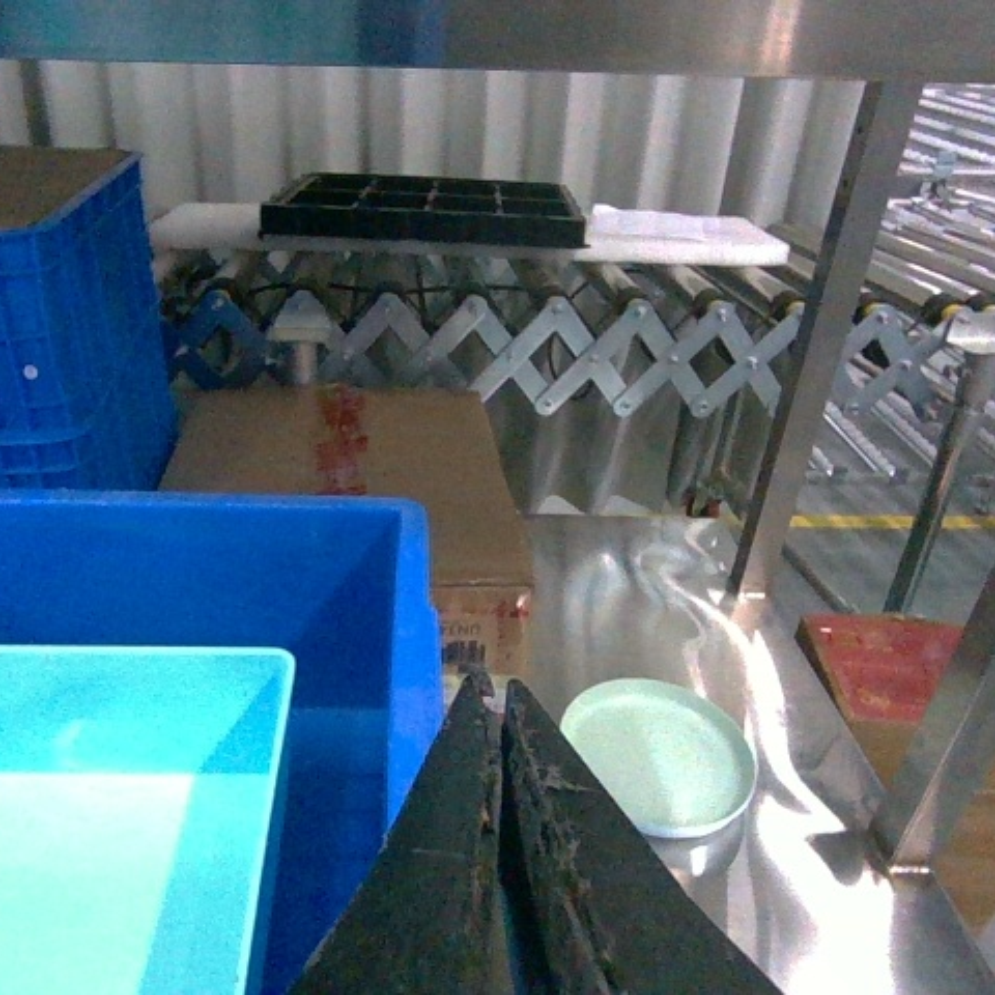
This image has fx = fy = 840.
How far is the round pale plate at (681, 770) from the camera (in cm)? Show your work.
Actual size: about 17.5 cm
Edges: (611, 682), (724, 823)
Apparent size = sqrt((724 - 611)^2 + (823 - 682)^2) = 181 px
Depth = focal length * actual size / apparent size = 840 * 17.5 / 181 = 81.2 cm
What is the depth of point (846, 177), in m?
0.77
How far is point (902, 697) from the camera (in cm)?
93.5
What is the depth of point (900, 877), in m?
0.69
